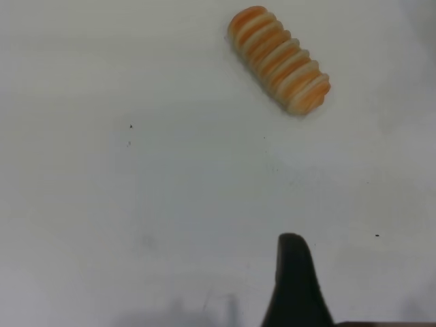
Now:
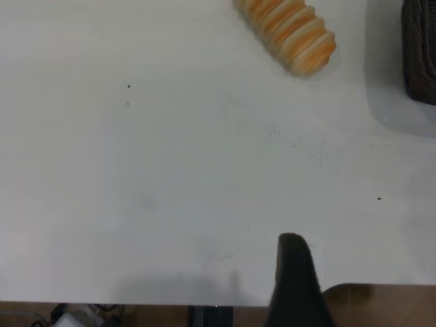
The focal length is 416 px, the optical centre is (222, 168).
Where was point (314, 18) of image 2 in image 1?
[309, 61]
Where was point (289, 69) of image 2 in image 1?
[286, 109]
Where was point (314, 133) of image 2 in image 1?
[312, 170]
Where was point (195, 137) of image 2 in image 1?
[196, 176]
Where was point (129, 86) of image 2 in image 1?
[131, 127]
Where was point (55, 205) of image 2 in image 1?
[57, 246]
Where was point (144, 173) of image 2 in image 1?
[145, 212]
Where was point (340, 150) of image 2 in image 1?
[338, 187]
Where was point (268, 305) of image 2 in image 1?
on the gripper
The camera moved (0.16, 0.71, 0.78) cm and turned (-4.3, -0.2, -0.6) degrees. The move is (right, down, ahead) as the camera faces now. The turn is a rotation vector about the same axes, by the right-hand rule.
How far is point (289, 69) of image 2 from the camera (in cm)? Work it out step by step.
In image 1: (286, 109)
Lens distortion: small
Corrected for the turn = (286, 109) rotated by (4.3, 0.2, 0.6) degrees = (289, 77)
Shift in y = 77 - 69 = 8 px, too small to triangulate
Depth by eye ≈ 47.8 cm
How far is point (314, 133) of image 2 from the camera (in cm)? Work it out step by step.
In image 1: (312, 170)
Lens distortion: small
Corrected for the turn = (312, 170) rotated by (4.3, 0.2, 0.6) degrees = (314, 140)
Shift in y = 140 - 133 = 7 px, too small to triangulate
Depth by eye ≈ 46.2 cm
